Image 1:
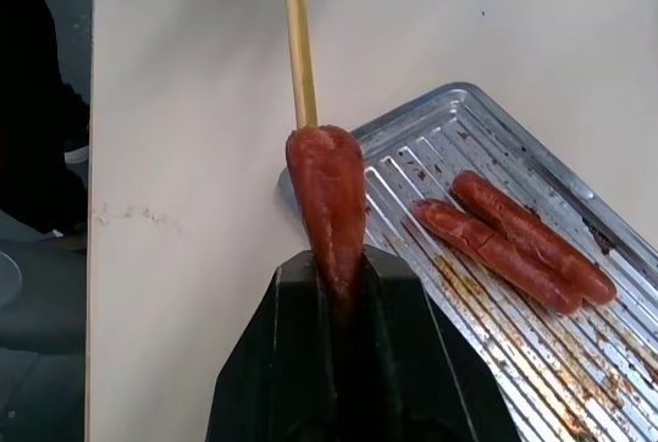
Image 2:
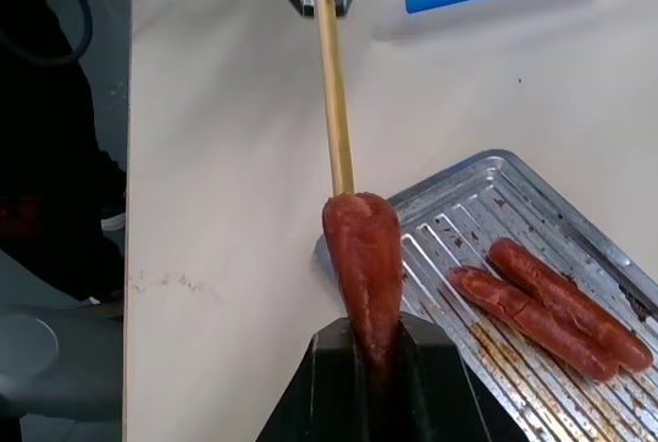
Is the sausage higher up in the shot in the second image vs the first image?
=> no
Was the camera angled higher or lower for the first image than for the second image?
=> lower
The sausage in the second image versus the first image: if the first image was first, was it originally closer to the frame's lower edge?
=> no
